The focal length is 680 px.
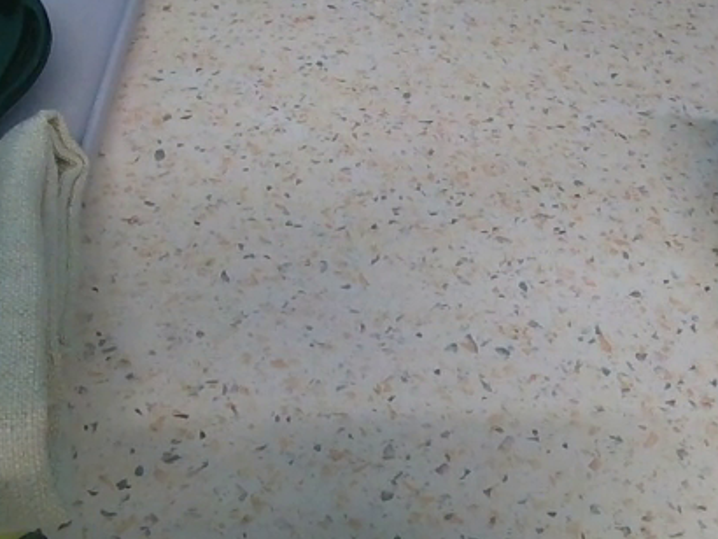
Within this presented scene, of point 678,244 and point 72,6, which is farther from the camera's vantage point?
point 72,6

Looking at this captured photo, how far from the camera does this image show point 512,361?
0.625 ft

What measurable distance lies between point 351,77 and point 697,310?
15.2cm

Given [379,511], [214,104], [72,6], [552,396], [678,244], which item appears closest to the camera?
[379,511]

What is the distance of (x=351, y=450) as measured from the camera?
0.169 meters

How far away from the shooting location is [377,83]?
0.883 feet

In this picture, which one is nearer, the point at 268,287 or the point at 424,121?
the point at 268,287

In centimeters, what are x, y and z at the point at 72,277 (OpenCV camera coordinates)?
(-7.9, 0.2, 18.9)

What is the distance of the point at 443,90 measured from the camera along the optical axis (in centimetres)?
27.0

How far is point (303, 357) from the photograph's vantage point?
0.185 m

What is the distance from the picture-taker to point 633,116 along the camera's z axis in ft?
0.889

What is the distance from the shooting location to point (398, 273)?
0.681 feet

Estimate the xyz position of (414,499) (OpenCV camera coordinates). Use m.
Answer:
(0.013, 0.056, 0.162)

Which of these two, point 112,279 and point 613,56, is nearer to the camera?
point 112,279

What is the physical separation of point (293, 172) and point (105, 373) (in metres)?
0.092

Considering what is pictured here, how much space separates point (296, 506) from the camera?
0.519 feet

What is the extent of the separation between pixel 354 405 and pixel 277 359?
2.5cm

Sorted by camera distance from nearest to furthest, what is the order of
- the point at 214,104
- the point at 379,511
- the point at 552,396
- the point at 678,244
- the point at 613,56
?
the point at 379,511, the point at 552,396, the point at 678,244, the point at 214,104, the point at 613,56

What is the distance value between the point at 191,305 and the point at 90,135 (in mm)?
74

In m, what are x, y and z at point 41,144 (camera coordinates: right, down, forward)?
(-0.080, -0.031, 0.176)

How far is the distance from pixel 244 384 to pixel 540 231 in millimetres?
109

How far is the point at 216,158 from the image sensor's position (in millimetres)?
233

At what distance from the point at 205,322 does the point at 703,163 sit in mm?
193
